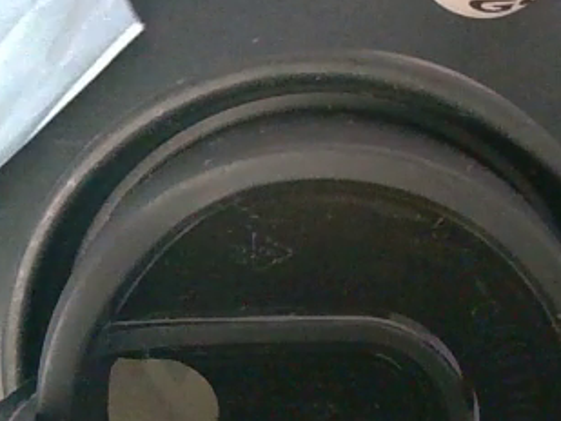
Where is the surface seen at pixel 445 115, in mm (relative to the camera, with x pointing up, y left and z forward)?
(12, -21, 91)

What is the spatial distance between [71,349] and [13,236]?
242 mm

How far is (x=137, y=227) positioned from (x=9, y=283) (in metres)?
0.25

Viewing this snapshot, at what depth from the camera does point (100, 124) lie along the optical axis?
0.31 metres

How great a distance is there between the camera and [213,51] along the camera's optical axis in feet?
1.01

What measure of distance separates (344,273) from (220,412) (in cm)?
2.5

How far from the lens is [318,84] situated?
9.0cm

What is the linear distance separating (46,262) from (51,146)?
229 millimetres

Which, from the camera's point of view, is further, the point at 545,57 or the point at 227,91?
the point at 545,57

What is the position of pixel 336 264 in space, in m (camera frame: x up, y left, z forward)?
(-0.007, -0.007, 0.089)

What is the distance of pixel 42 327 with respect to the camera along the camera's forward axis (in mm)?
100

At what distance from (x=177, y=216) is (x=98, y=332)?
0.02m

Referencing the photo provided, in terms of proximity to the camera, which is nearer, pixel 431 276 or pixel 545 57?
pixel 431 276

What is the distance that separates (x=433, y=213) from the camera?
8.5cm

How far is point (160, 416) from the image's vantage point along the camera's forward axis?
96mm

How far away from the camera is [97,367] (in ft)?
0.29

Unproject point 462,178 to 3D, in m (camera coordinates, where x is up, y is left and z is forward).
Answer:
(0.004, -0.021, 0.082)

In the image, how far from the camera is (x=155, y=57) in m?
0.31

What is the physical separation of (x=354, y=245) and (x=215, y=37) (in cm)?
23.8

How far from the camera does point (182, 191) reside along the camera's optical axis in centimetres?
8.3
